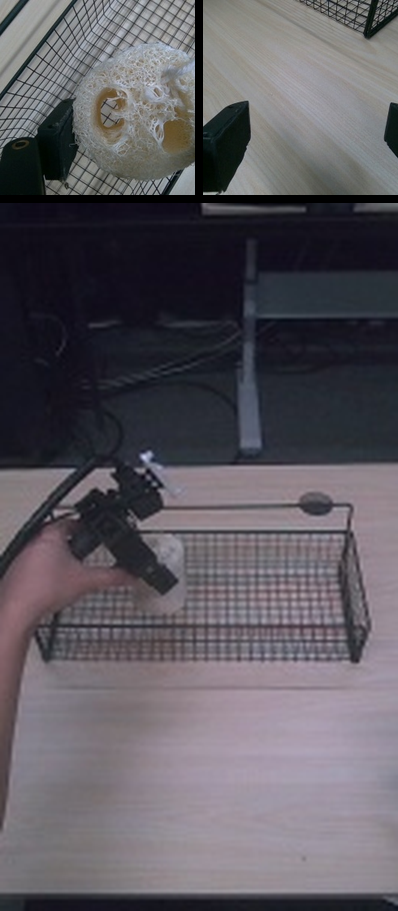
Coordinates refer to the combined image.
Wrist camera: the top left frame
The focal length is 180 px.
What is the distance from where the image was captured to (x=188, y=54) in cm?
21.1

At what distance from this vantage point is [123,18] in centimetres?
22.3

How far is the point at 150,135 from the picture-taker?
7.2cm

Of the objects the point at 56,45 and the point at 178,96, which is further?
the point at 56,45

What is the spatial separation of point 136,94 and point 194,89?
0.025 meters

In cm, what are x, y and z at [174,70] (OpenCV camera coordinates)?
(3.3, -1.2, 7.2)

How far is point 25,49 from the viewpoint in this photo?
231 mm

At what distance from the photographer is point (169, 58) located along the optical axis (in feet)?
0.242

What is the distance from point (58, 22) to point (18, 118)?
11.5 cm

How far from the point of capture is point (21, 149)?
0.218 feet

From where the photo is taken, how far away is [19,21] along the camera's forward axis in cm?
23.5

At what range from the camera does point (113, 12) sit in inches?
8.83

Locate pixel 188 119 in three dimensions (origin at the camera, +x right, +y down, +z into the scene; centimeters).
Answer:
(3.9, 1.0, 7.2)

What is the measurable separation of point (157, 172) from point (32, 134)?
176 millimetres

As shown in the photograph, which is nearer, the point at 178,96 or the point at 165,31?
the point at 178,96
